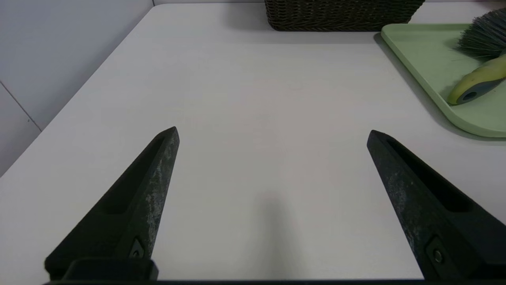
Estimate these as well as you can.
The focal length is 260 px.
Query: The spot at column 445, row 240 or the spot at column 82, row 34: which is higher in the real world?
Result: spot at column 445, row 240
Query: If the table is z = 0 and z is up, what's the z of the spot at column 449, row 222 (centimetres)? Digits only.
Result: 10.8
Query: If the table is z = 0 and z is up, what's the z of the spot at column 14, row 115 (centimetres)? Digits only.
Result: 1.5
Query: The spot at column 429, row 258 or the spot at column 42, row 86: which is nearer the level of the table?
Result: spot at column 42, row 86
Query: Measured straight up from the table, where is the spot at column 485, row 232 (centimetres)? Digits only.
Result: 10.9
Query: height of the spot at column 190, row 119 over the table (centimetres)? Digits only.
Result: 0.0
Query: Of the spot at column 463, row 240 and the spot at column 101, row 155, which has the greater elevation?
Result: spot at column 463, row 240
